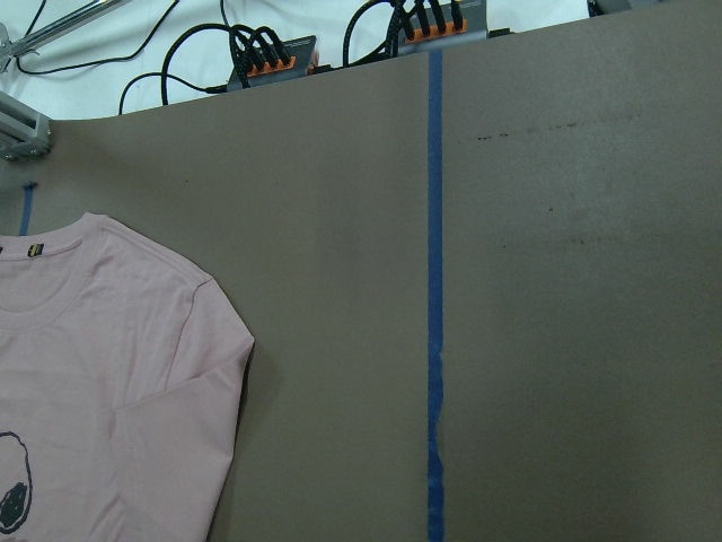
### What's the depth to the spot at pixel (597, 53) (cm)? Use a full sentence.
The spot at pixel (597, 53) appears at a camera distance of 35.3 centimeters.

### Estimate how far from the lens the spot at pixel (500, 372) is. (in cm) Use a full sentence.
Measured from the camera, the spot at pixel (500, 372) is 32.6 centimeters away.

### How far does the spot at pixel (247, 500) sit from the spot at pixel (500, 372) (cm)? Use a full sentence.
The real-world distance between the spot at pixel (500, 372) and the spot at pixel (247, 500) is approximately 19.6 centimeters.

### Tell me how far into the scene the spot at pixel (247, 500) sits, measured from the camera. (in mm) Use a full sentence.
Relative to the camera, the spot at pixel (247, 500) sits at a depth of 363 millimeters.

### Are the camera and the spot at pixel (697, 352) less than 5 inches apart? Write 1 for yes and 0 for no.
0

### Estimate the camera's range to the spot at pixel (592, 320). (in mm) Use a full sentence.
The spot at pixel (592, 320) is at a depth of 315 millimeters.

